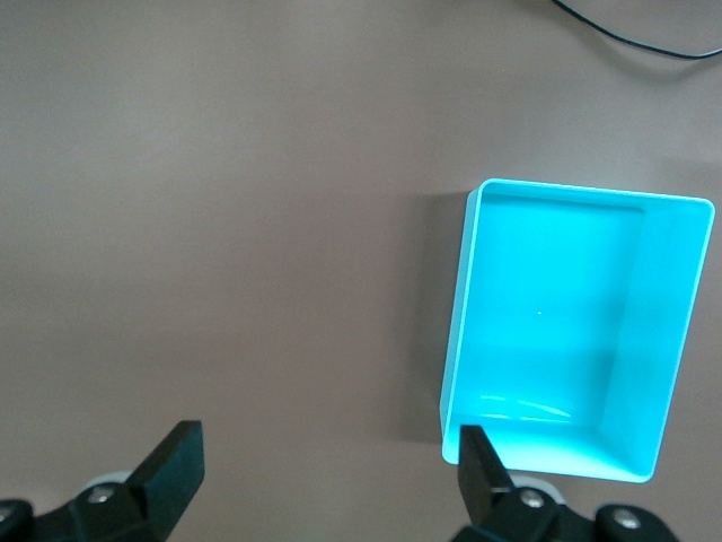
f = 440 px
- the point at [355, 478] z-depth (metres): 0.61
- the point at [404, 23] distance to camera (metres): 0.51
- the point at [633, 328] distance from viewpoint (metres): 0.55
